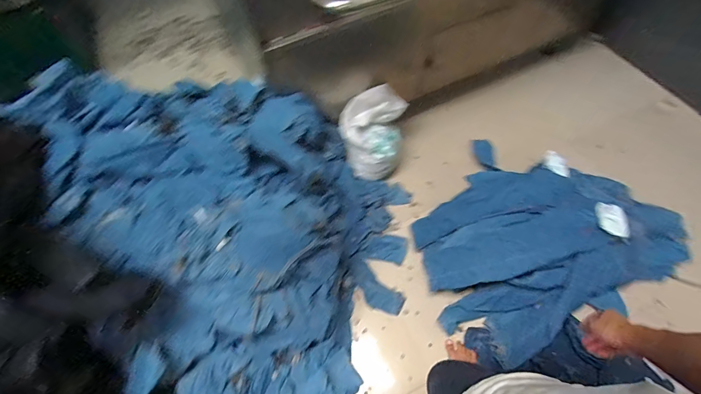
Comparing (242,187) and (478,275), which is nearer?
(242,187)

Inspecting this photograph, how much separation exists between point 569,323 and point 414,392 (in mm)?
647

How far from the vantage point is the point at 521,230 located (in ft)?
4.285

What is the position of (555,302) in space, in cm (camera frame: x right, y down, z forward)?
(79.4, 40.6, 134.5)

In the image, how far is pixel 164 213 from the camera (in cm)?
94.2

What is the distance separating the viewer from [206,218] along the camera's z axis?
3.309 ft

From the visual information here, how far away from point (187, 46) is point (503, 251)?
86.87 inches

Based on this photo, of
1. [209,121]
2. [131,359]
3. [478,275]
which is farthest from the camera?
[478,275]

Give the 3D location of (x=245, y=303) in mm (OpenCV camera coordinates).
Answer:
(-323, 328, 1069)

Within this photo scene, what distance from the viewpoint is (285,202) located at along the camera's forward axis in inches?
45.89

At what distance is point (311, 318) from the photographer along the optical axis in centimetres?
119.6

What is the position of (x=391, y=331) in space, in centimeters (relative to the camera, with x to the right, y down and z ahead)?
(16.4, 53.6, 138.0)

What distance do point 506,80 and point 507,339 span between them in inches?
47.20

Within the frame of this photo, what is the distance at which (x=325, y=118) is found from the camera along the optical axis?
1493mm

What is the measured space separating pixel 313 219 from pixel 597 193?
1.121 meters

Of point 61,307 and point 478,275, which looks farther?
point 478,275

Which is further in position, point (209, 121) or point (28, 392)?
point (209, 121)

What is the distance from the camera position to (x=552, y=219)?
129.0cm

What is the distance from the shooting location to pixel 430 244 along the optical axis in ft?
4.755

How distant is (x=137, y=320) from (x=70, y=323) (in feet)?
0.499

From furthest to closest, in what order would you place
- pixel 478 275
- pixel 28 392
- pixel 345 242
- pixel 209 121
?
pixel 345 242 > pixel 478 275 > pixel 209 121 > pixel 28 392

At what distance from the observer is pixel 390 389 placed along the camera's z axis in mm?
1276

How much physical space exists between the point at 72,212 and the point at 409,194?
1.269 meters
